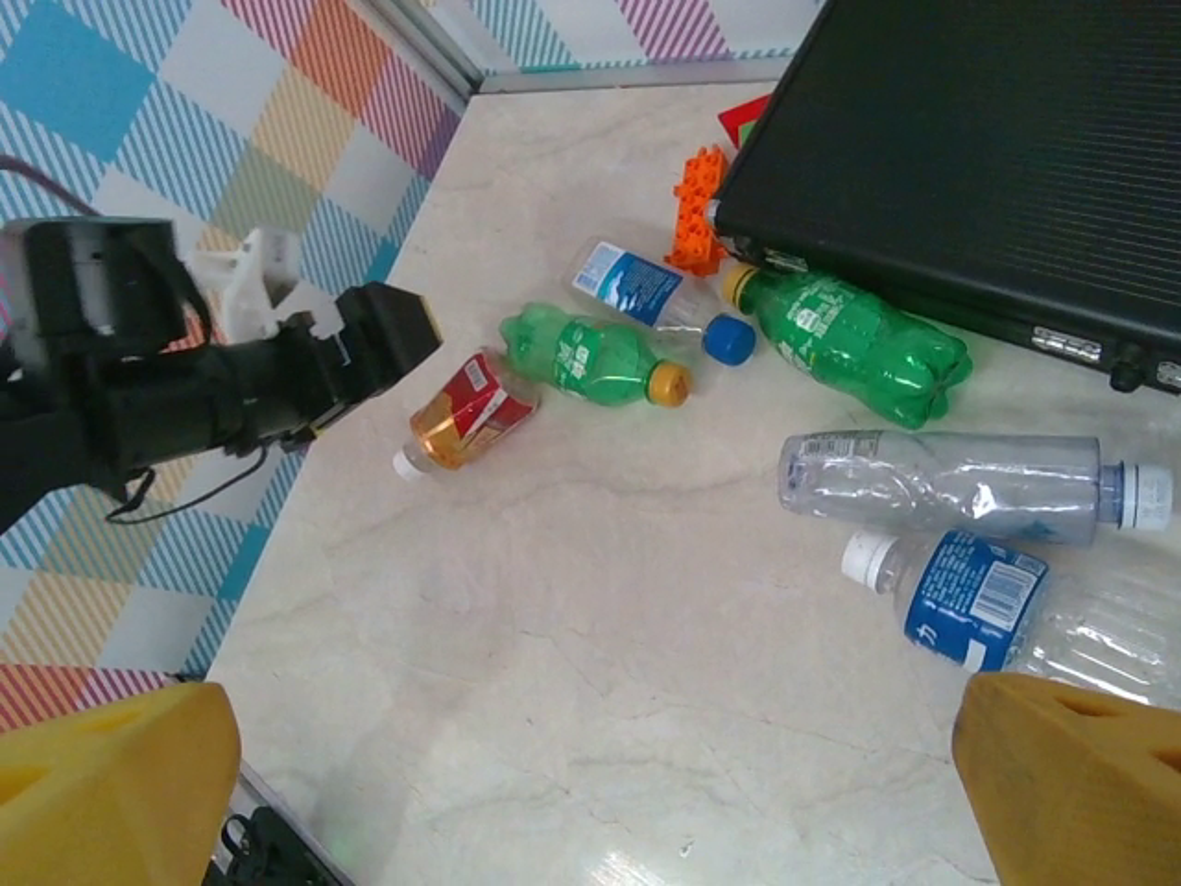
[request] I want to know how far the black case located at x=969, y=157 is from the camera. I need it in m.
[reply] The black case located at x=969, y=157 sits about 0.400 m away.
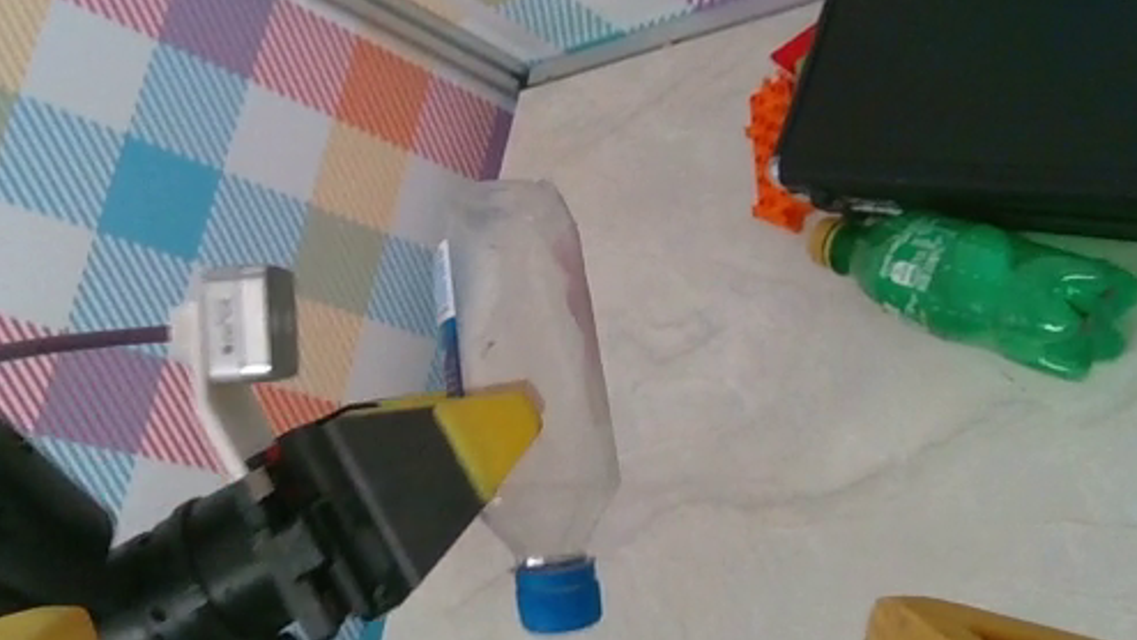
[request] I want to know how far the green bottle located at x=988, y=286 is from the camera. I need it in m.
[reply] The green bottle located at x=988, y=286 sits about 0.415 m away.
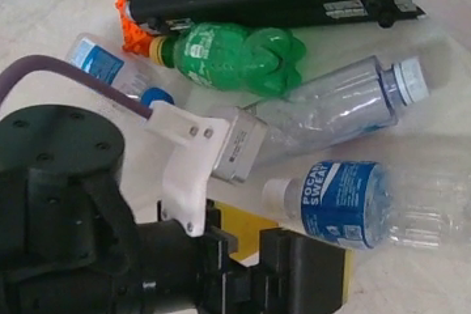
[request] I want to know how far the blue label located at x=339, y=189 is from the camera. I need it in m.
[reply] The blue label located at x=339, y=189 sits about 0.359 m away.
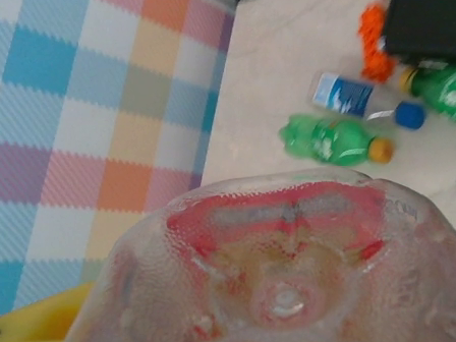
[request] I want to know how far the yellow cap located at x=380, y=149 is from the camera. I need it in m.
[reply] The yellow cap located at x=380, y=149 sits about 0.455 m away.
